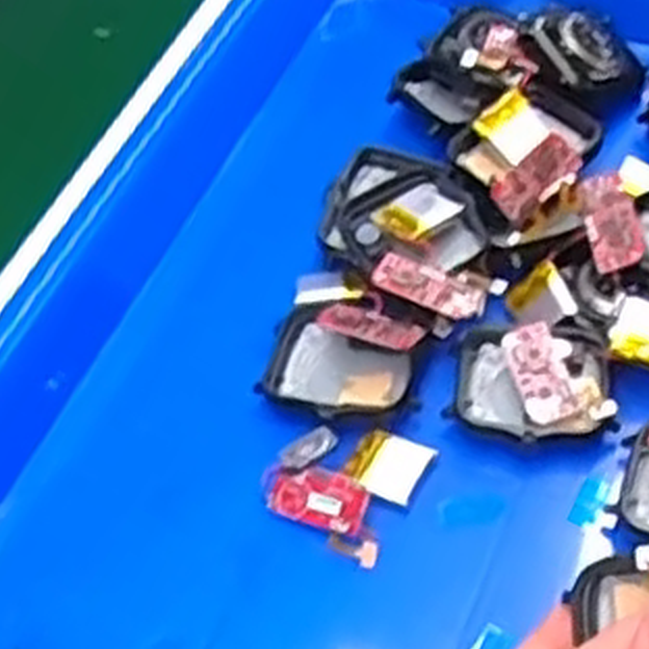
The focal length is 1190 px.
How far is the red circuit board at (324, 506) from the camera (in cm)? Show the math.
Edge pixels: (267, 484), (367, 511)
Real size: about 2.8 cm
Size in the image = sqrt((367 - 267)^2 + (511 - 484)^2) = 104 px
Depth = focal length * real size / size in the image = 1190 * 2.8 / 104 = 32.0 cm
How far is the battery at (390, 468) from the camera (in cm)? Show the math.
Edge pixels: (355, 446), (420, 484)
Real size: about 2.1 cm
Size in the image = sqrt((420 - 355)^2 + (484 - 446)^2) = 75 px
Depth = focal length * real size / size in the image = 1190 * 2.1 / 75 = 33.3 cm
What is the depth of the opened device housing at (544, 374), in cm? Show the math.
Edge pixels: (451, 400), (615, 401)
Real size: about 4.7 cm
Size in the image = sqrt((615 - 451)^2 + (401 - 400)^2) = 164 px
Depth = focal length * real size / size in the image = 1190 * 4.7 / 164 = 34.1 cm
